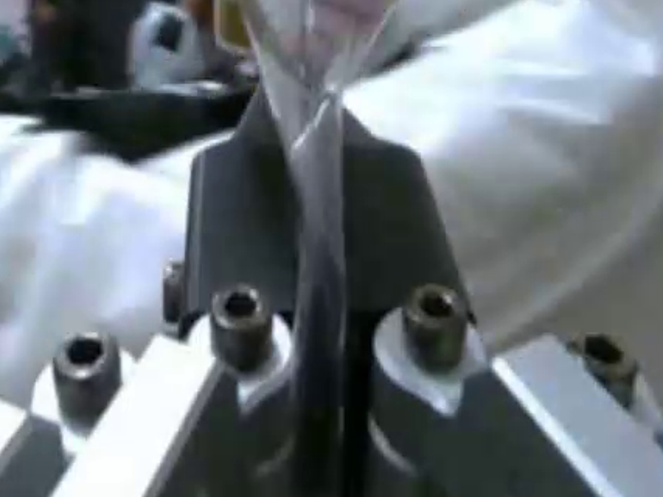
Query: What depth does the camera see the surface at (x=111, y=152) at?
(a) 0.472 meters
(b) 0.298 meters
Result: a
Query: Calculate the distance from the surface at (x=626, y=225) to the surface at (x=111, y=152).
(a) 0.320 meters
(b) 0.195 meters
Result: a
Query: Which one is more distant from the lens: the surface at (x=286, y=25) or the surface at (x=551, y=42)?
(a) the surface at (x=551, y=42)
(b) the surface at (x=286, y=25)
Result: a
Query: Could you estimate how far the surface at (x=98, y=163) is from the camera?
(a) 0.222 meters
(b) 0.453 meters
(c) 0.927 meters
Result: b
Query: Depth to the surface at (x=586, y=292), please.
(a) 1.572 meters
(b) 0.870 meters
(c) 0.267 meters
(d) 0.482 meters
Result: d
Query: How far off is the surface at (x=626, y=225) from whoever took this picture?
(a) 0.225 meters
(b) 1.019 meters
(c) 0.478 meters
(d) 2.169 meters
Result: c
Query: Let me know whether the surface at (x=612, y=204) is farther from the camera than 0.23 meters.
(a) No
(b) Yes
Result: b
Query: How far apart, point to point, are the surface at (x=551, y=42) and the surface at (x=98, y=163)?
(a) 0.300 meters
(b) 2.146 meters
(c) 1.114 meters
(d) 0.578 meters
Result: a
